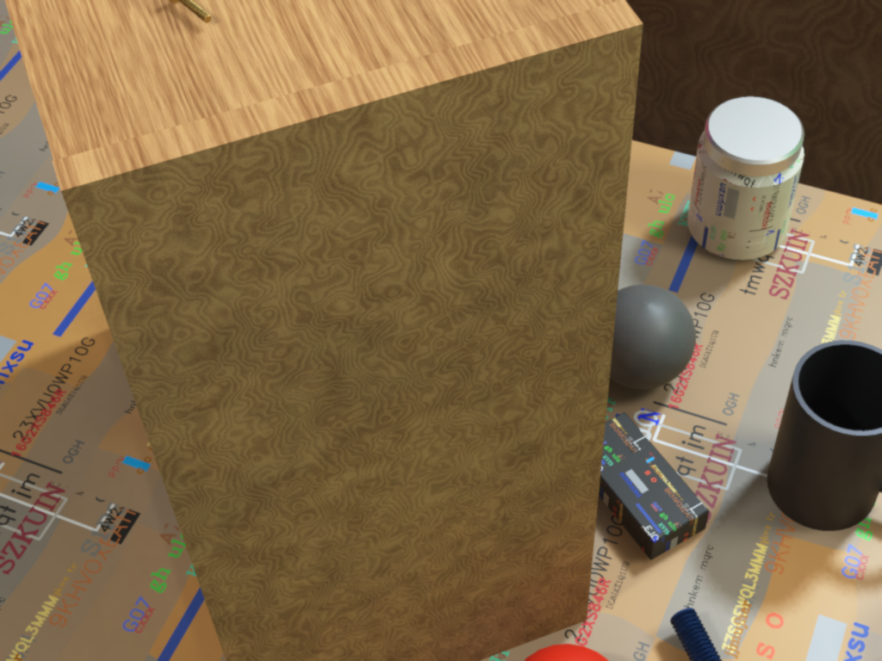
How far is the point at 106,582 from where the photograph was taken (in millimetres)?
841

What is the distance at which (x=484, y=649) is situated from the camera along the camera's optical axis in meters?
0.792

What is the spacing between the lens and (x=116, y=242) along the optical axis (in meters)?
0.461

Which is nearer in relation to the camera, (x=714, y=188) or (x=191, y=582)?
(x=191, y=582)

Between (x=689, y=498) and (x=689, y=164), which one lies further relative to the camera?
(x=689, y=164)

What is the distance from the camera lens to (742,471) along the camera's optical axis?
0.873m

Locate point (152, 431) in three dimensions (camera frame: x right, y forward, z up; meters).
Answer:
(-0.110, 0.541, -0.039)

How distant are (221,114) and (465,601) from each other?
0.364 meters

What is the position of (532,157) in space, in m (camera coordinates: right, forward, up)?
(0.033, 0.506, 0.062)

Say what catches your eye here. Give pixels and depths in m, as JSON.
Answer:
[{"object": "jar", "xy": [746, 178], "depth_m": 0.918}]

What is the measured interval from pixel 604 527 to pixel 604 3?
436 millimetres

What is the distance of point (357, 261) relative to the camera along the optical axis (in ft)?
1.679

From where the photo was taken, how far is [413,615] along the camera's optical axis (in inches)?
28.78

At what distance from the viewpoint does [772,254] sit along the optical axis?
0.983 m

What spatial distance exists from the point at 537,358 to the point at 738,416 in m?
0.336

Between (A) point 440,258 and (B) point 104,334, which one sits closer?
(A) point 440,258

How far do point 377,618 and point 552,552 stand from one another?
9.7 cm

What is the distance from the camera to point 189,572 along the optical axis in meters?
0.843
